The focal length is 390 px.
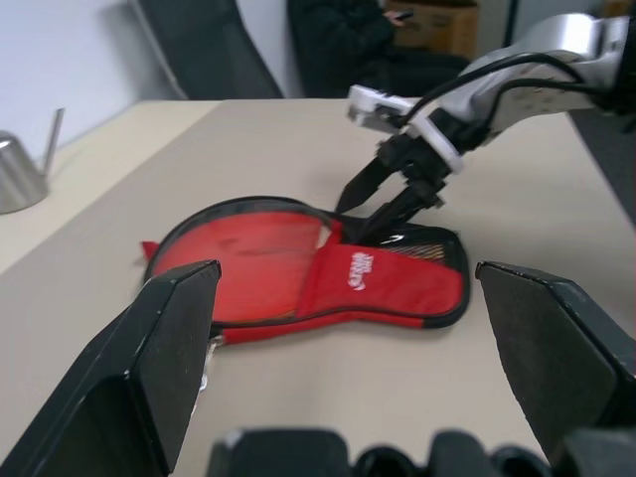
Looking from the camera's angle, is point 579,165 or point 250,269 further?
point 579,165

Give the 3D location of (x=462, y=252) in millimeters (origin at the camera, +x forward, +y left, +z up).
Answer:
(318, -119, -9)

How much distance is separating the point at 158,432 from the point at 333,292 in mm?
230

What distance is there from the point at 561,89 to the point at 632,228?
0.17 metres

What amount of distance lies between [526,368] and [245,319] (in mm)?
235

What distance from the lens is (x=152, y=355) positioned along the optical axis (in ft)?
0.21

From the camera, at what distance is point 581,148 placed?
0.47 metres

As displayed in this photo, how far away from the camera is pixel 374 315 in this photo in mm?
280

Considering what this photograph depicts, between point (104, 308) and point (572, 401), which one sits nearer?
point (572, 401)

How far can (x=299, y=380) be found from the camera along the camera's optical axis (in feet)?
0.85

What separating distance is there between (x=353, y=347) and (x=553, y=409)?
21.1 centimetres

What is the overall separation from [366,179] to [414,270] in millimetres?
111

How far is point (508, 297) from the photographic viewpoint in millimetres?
90

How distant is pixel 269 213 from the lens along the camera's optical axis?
40.5 centimetres

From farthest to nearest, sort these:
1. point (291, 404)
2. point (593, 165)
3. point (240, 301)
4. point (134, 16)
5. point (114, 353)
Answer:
point (134, 16) → point (593, 165) → point (240, 301) → point (291, 404) → point (114, 353)

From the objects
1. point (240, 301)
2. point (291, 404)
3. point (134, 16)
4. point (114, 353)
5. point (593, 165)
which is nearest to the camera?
point (114, 353)

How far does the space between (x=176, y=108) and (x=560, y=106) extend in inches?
27.64

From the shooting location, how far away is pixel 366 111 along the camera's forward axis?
1.044ft

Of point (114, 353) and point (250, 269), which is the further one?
point (250, 269)

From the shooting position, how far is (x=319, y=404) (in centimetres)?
24.3

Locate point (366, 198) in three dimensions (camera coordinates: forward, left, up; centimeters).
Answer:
(38.2, -4.8, 4.2)

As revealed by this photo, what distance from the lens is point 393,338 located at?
0.28 meters

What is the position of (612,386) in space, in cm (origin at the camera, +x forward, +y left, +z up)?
(5.9, -4.5, -2.2)
